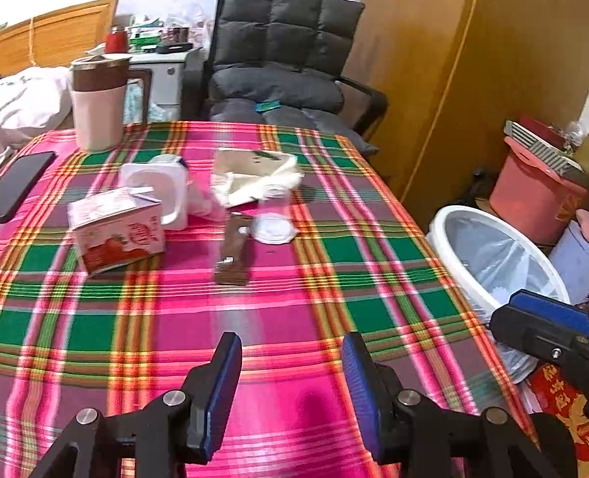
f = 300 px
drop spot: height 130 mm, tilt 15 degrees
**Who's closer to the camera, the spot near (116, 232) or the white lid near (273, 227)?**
The spot near (116, 232).

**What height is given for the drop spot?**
130 mm

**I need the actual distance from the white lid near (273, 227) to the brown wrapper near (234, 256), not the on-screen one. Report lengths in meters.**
Around 0.064 meters.

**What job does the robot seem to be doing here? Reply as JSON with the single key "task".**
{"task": "clearing items off a table, perhaps into a bin"}

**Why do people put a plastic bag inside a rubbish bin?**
It keeps the bin clean and makes the rubbish easier to take out.

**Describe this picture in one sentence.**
A two-fingered black gripper reaches over a table with a plaid cloth, where a mug and several small items sit, with a dark chair behind and a lined white bin to the right.

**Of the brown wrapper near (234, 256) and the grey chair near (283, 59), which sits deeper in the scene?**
The grey chair.

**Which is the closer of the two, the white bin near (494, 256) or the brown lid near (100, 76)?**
The brown lid.

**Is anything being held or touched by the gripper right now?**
No, nothing

